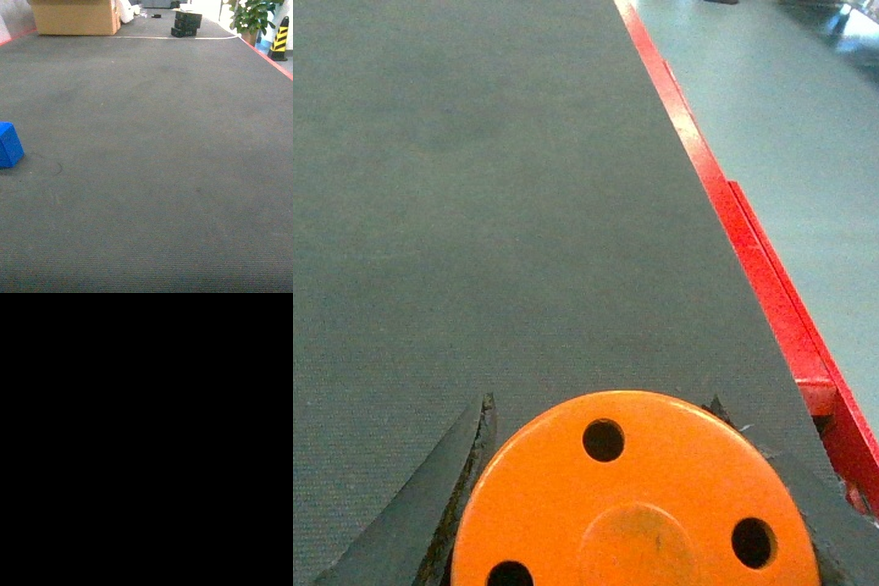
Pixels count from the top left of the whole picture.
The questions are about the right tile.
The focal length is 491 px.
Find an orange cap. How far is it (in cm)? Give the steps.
Pixel: (634, 495)
Endpoints: (474, 488), (786, 488)
Span in the image = 786 − 474 = 312 px
True span ≈ 4.3 cm
Depth = focal length × true span / span in the image = 491 × 4.3 / 312 = 6.8 cm
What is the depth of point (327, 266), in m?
0.328
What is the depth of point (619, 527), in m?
0.063
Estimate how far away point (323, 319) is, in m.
0.298
